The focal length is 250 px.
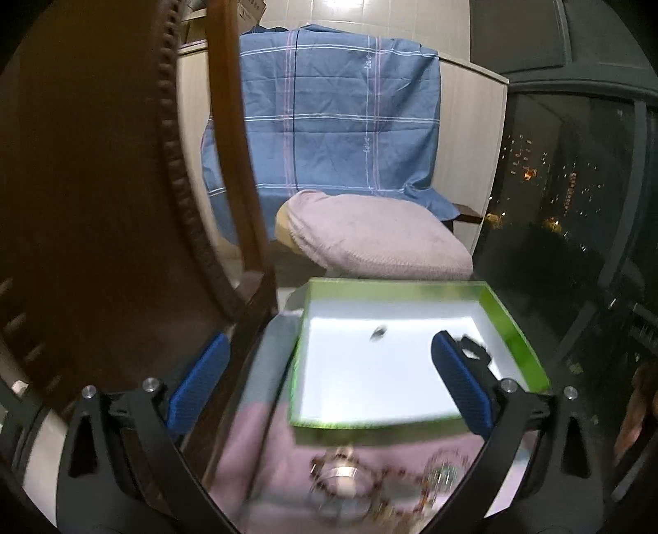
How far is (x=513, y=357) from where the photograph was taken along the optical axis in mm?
244

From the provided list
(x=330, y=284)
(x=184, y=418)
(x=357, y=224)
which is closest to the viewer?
(x=184, y=418)

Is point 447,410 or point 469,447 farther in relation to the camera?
point 447,410

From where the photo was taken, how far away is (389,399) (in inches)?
9.92

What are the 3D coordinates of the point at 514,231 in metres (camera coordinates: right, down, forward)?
(0.840, -0.134, 0.915)

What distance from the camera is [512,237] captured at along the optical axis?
933 mm

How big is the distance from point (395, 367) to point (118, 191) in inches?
12.90

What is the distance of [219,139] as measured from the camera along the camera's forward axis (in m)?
0.22

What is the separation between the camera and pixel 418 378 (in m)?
0.28

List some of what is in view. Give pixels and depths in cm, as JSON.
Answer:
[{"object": "green-walled box", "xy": [515, 328], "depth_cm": 25.1}, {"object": "pink cloth", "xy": [263, 447], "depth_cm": 19.2}]

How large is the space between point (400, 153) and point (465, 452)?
97.6 centimetres

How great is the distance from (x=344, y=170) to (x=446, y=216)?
42.7cm

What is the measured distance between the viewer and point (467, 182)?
3.275 ft

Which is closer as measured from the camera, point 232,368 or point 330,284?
point 232,368

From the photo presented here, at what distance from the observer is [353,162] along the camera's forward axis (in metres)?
0.94

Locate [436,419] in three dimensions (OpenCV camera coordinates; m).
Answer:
(0.087, 0.129, 0.163)

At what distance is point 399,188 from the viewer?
963 mm

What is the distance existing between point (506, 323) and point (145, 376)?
0.39 meters
